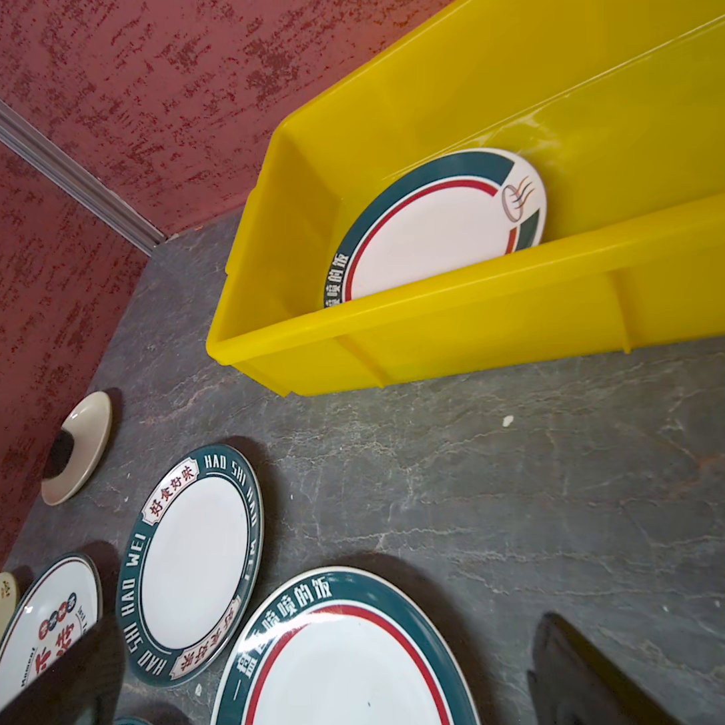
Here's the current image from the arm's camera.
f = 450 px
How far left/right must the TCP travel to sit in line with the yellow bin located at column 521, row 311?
4.1 in right
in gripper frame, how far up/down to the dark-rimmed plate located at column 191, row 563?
8.3 in down
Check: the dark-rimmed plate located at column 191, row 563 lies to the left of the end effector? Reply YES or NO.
YES
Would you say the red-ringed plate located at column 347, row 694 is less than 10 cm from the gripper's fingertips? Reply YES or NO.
NO
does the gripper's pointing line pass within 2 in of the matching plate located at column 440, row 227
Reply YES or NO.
NO
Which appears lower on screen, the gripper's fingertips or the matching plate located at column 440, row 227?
the gripper's fingertips
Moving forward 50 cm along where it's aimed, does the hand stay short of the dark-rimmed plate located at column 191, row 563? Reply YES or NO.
NO
